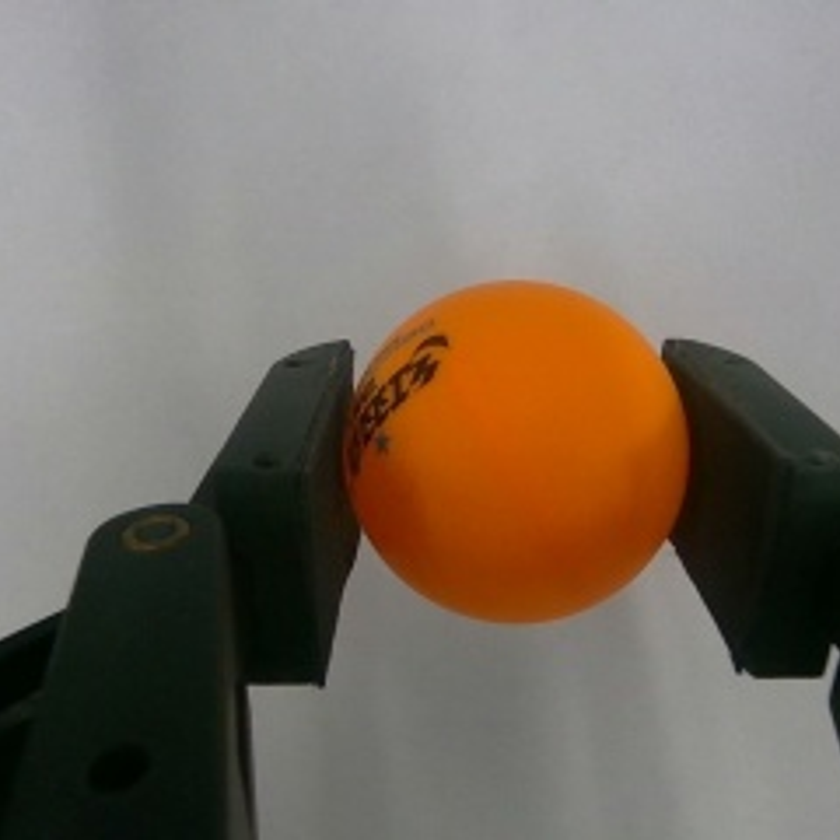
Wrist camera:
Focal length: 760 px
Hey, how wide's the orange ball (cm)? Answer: 3.8 centimeters
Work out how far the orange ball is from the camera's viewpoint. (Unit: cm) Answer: 7.9 centimeters
